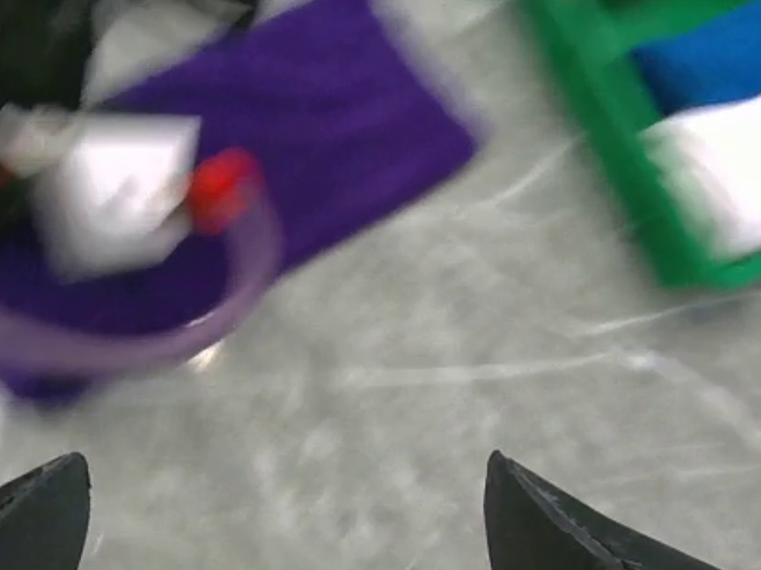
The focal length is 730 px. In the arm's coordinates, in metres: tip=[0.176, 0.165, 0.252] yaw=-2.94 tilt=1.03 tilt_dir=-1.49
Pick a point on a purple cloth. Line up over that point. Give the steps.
Purple cloth: at (317, 92)
Going straight down, the gripper lands at: (214, 483)
Offset right in the image ≈ 0.059 m
Offset up in the image ≈ 0.243 m
Image right, in the arm's axes = (cos(yaw), sin(yaw)) = (cos(-2.94), sin(-2.94)) = (-0.980, -0.200)
Image up, in the arm's axes = (-sin(yaw), cos(yaw)) = (0.200, -0.980)
Move = offset right * image right + offset up * image up = 0.059 * (-0.980, -0.200) + 0.243 * (0.200, -0.980) = (-0.009, -0.250) m
Goal = tip + move = (0.176, 0.165) + (-0.009, -0.250) = (0.167, -0.085) m
Distance to move = sqrt((-0.009)^2 + (-0.250)^2) = 0.250 m
Lined up before the move (within 0.02 m)? 0.250 >= 0.02, so no
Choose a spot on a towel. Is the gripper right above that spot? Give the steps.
Towel: at (758, 166)
Going straight down, the gripper lands at: (214, 483)
Offset right in the image ≈ 0.314 m
Offset up in the image ≈ 0.187 m
Image right, in the arm's axes = (cos(yaw), sin(yaw)) = (cos(-2.94), sin(-2.94)) = (-0.980, -0.200)
Image up, in the arm's axes = (-sin(yaw), cos(yaw)) = (0.200, -0.980)
Move = offset right * image right + offset up * image up = 0.314 * (-0.980, -0.200) + 0.187 * (0.200, -0.980) = (-0.270, -0.246) m
Goal = tip + move = (0.176, 0.165) + (-0.270, -0.246) = (-0.094, -0.081) m
Distance to move = sqrt((-0.270)^2 + (-0.246)^2) = 0.365 m
Lined up (within 0.02 m)? 0.365 >= 0.02, so no
